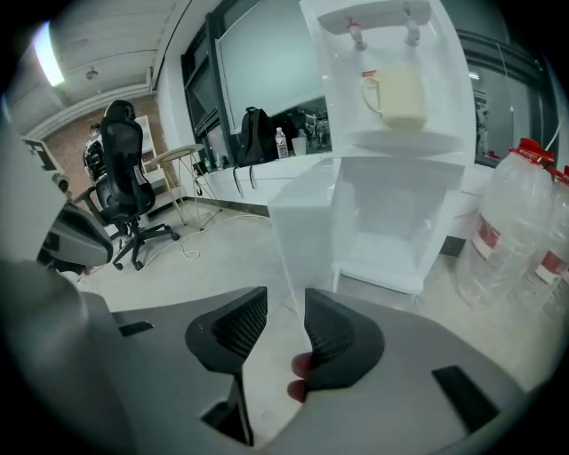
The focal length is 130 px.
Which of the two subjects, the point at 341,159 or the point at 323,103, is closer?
the point at 341,159

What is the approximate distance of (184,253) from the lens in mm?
751

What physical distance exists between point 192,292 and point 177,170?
289.8 centimetres

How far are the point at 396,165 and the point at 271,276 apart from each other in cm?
52.1

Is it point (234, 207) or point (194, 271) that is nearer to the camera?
point (194, 271)

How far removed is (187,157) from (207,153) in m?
0.338

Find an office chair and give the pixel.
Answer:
(124, 177)

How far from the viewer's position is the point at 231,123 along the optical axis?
1.192m

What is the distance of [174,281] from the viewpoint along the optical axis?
544 millimetres

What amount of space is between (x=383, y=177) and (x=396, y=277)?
0.317 m

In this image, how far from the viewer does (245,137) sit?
3.110ft

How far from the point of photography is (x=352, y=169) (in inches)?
10.69

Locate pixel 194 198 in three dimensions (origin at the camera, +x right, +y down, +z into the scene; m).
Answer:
(-1.620, -0.417, 2.066)

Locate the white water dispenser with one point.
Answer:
[401,90]

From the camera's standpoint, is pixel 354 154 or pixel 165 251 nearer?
pixel 354 154

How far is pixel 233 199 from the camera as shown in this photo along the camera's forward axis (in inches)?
47.01

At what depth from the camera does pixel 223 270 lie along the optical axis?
1.894 feet

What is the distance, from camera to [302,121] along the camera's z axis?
2.979ft

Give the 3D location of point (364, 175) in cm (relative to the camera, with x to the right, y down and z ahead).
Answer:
(17.2, -10.4, 26.4)
